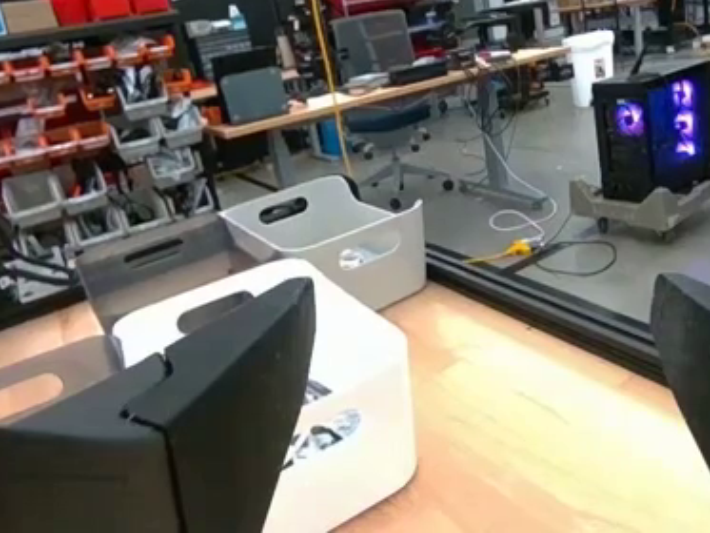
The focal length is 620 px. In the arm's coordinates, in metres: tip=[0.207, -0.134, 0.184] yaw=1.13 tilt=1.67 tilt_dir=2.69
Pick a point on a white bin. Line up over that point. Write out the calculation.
White bin: pixel (322, 400)
Going straight down, the gripper lands: below the image
Gap right in the image ~ -0.082 m
Gap up in the image ~ 0.165 m
Image right, in the arm's axes = (cos(yaw), sin(yaw)) = (cos(1.13), sin(1.13)) = (0.427, 0.904)
Image up, in the arm's axes = (-sin(yaw), cos(yaw)) = (-0.904, 0.427)
Move = gap right * image right + gap up * image up = -0.082 * (0.427, 0.904) + 0.165 * (-0.904, 0.427) = (-0.184, -0.004) m
Goal = tip + move = (0.207, -0.134) + (-0.184, -0.004) = (0.023, -0.138) m
Distance to move = sqrt((-0.184)**2 + (-0.004)**2) = 0.184 m
Lined up before the move (within 0.02 m)? 0.184 >= 0.02, so no
